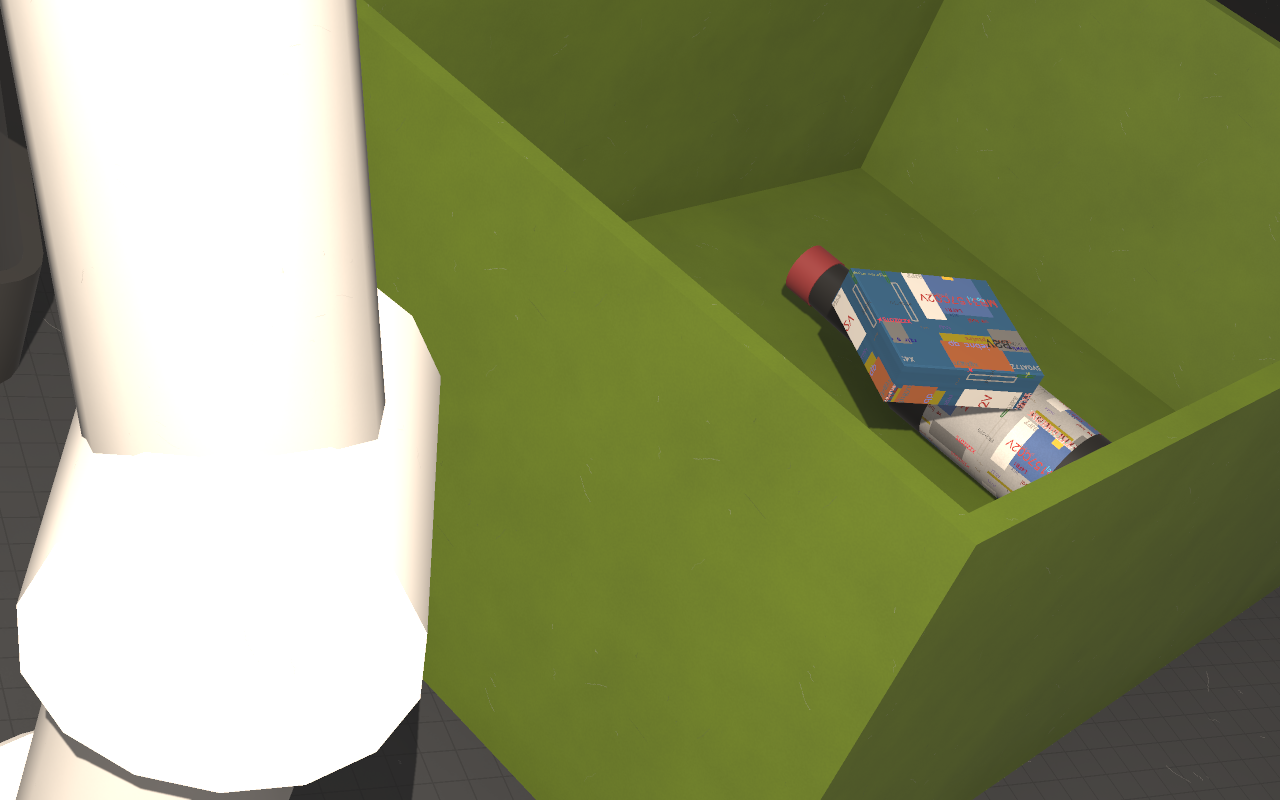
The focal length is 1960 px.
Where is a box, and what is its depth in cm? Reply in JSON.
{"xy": [936, 340], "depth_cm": 97.6}
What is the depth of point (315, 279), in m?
0.46
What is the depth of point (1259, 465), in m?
0.82
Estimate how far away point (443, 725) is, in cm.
76.6
